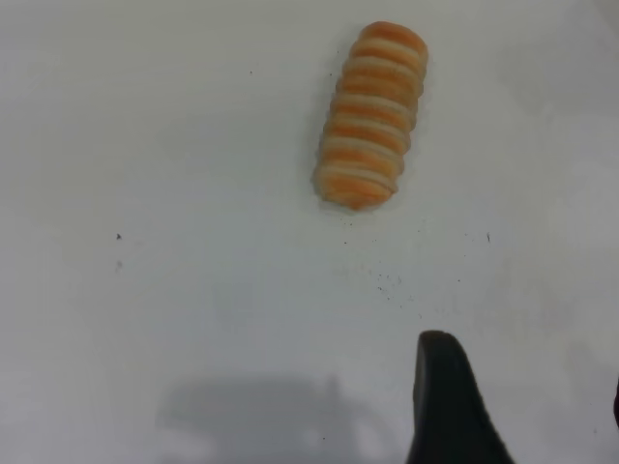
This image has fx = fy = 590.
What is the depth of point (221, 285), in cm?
42.7
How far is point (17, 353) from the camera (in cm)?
40.9
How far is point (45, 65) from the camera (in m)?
0.46
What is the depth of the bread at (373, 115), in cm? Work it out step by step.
True size ≈ 14.5 cm
Endpoints: (347, 206), (399, 25)
Size in the image = √((399 − 347)² + (206 − 25)²) = 188 px
Depth = focal length × true size / size in the image = 590 × 14.5 / 188 = 45.5 cm
